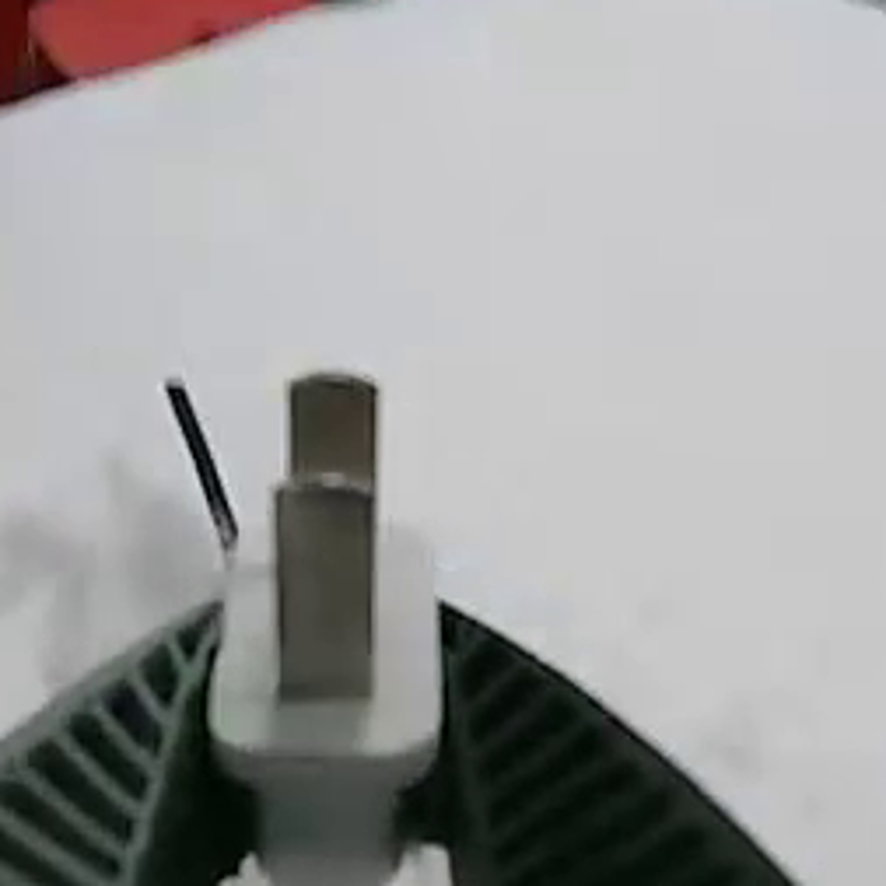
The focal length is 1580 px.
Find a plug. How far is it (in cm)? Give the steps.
Position in the image: (327, 663)
Opposite edges: (211, 709), (439, 709)
Size in the image = 439 - 211 = 228 px
Physical size ~ 1.5 cm
Distance = focal length * physical size / size in the image = 1580 * 1.5 / 228 = 10.4 cm
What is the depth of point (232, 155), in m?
0.479
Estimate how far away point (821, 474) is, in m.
0.369
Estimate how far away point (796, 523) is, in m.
0.355
